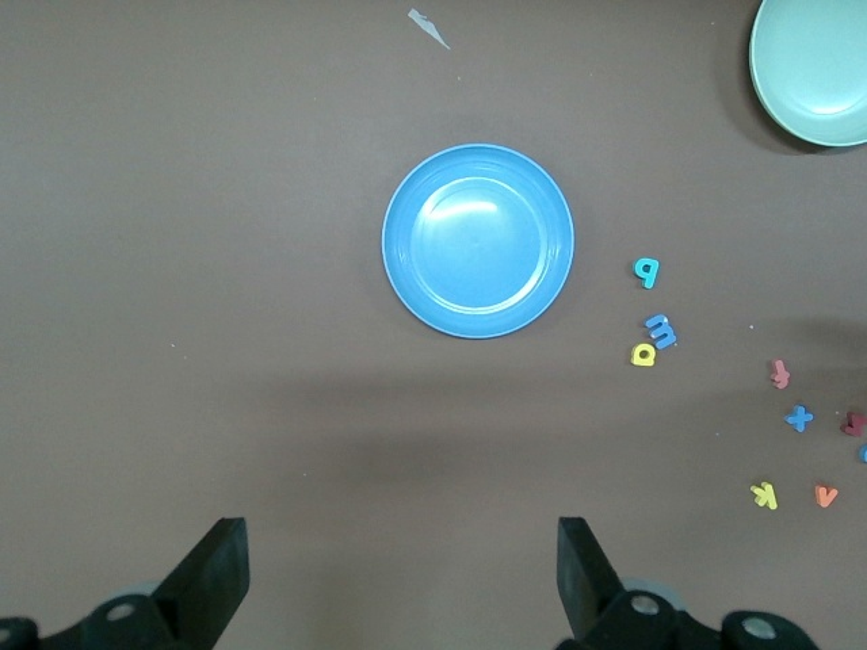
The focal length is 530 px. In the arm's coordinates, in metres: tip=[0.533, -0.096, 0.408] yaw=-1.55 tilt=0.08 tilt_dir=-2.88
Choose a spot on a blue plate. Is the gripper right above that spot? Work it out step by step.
Blue plate: at (477, 229)
Spot straight below the gripper: (421, 325)
Gap right in the image ≈ 0.062 m
Gap up in the image ≈ 0.102 m
Image right, in the arm's axes = (cos(yaw), sin(yaw)) = (cos(-1.55), sin(-1.55)) = (0.021, -1.000)
Image up, in the arm's axes = (-sin(yaw), cos(yaw)) = (1.000, 0.021)
Move = gap right × image right + gap up × image up = 0.062 × (0.021, -1.000) + 0.102 × (1.000, 0.021) = (0.103, -0.060) m
Target = tip + move = (0.533, -0.096) + (0.103, -0.060) = (0.636, -0.156) m
Length of the move = √(0.103² + (-0.060)²) = 0.119 m
Lined up (within 0.02 m)? 0.119 ≥ 0.02, so no
